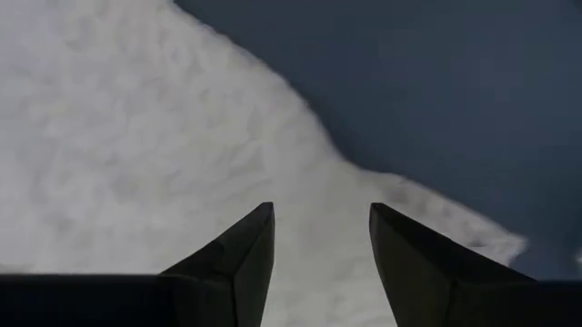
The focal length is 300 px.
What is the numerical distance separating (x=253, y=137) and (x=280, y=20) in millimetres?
74

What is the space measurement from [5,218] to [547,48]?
1.166 feet

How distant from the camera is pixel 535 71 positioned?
0.176 metres

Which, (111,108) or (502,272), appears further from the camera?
(111,108)

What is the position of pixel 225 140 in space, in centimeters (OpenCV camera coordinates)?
(-4.1, -1.5, 18.4)

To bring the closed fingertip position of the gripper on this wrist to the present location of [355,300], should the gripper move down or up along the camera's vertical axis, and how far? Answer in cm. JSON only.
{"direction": "down", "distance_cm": 6.7}

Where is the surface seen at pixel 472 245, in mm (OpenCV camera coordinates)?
(112, 50, 182)

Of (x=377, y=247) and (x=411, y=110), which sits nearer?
(x=377, y=247)

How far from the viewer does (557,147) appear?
17.7 centimetres

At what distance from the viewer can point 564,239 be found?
179 millimetres

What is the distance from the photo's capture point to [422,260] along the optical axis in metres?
0.070

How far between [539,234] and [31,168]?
0.323 metres

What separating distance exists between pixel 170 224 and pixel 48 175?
0.085 meters

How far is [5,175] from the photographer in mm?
188

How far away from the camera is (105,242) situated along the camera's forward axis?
18.8 cm

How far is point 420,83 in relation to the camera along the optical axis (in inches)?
7.02

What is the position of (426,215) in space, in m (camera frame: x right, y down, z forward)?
(0.083, 0.032, 0.182)

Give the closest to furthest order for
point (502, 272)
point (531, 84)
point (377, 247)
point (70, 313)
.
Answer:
point (70, 313) → point (502, 272) → point (377, 247) → point (531, 84)

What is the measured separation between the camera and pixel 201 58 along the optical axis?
18.2cm

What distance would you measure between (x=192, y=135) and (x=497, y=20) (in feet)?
0.651

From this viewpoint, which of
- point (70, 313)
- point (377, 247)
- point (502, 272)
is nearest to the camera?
point (70, 313)

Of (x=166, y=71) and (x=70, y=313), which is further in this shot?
(x=166, y=71)

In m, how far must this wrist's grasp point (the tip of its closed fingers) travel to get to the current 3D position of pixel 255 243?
0.039

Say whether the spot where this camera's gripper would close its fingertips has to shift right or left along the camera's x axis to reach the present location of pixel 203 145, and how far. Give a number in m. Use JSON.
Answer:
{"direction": "left", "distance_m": 0.066}

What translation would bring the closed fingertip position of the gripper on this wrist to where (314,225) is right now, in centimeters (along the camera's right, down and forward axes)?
(0.3, 2.0, 7.5)

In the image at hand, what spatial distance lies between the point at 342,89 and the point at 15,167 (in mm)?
214

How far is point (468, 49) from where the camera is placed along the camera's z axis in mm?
177
